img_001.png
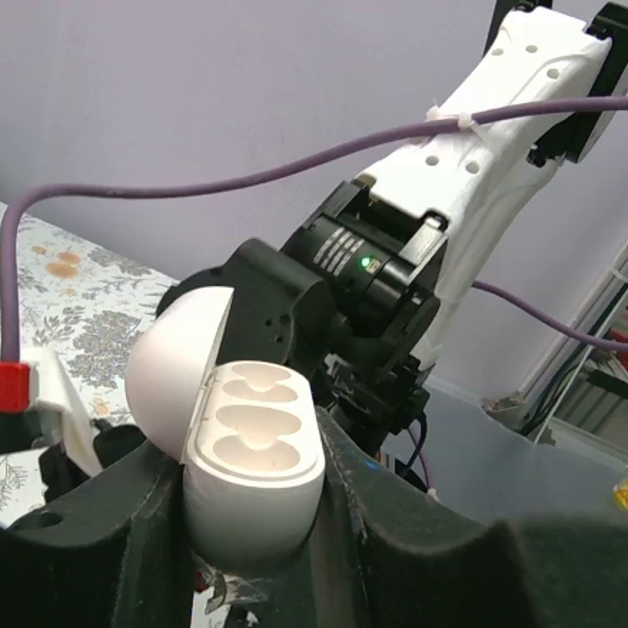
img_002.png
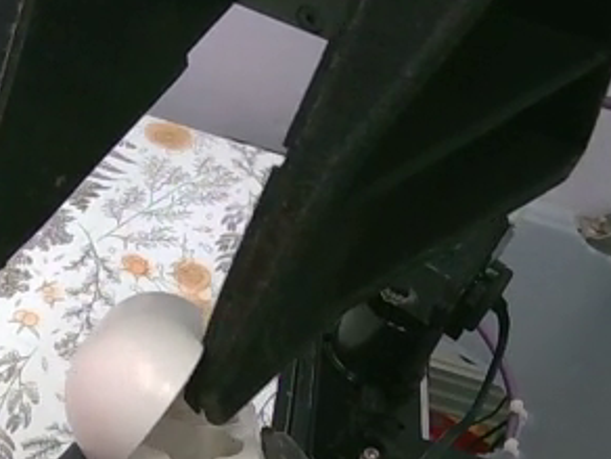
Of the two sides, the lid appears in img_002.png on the left.
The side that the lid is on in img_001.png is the left.
